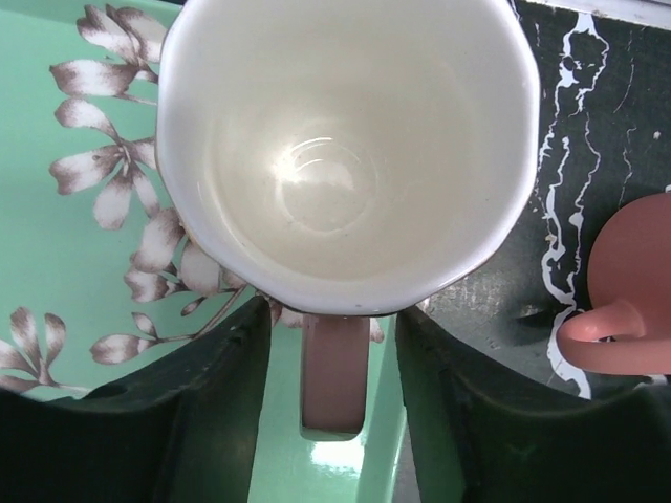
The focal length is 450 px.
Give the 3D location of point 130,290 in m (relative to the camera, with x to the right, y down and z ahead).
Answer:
(-0.090, 0.017, 0.199)

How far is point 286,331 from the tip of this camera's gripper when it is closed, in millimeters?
61

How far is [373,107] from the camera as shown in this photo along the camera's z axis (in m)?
0.113

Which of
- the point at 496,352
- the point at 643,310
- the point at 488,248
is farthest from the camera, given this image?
the point at 496,352

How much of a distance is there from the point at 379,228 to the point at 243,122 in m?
0.042

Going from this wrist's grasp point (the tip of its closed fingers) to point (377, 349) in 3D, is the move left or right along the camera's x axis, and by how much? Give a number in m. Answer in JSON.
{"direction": "right", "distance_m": 0.021}

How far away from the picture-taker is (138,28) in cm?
20.1

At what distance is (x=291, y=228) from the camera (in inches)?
4.65

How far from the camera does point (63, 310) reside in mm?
197

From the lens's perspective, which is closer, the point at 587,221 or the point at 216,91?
the point at 216,91

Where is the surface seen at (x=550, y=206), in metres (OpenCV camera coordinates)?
(0.104, -0.021, 0.217)

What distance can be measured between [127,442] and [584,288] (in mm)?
221

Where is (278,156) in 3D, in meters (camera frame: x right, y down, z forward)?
(-0.015, -0.024, 0.118)

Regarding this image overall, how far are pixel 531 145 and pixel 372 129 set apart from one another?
4.0 centimetres

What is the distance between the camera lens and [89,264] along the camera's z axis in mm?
198

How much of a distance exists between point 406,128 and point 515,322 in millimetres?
140

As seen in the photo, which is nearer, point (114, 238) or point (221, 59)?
point (221, 59)

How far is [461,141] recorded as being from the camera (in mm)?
102

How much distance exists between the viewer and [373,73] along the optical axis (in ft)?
0.351

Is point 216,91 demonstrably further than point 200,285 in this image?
No

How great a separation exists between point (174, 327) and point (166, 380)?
0.414ft

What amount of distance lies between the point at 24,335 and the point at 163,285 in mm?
63

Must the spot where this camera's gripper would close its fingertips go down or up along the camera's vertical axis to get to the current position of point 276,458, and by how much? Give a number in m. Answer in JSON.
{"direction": "down", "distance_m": 0.074}

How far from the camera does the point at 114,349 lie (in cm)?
19.8

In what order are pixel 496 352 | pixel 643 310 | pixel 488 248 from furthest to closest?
1. pixel 496 352
2. pixel 643 310
3. pixel 488 248

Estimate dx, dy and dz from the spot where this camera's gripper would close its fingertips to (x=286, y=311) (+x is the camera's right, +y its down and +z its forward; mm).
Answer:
(-21, 8, 54)

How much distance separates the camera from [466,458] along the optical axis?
0.219ft
